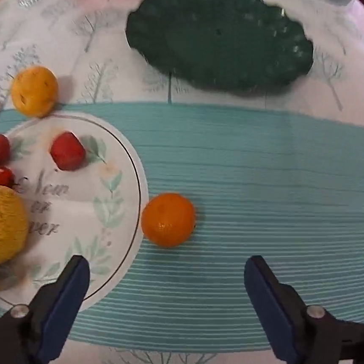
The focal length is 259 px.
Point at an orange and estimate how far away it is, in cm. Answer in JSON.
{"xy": [168, 220], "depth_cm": 17.6}
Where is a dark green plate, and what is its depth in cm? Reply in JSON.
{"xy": [218, 39], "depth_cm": 27.7}
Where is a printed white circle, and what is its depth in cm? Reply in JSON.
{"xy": [80, 204], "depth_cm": 21.3}
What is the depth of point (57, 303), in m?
0.077
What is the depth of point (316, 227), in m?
0.201
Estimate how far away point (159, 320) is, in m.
0.179
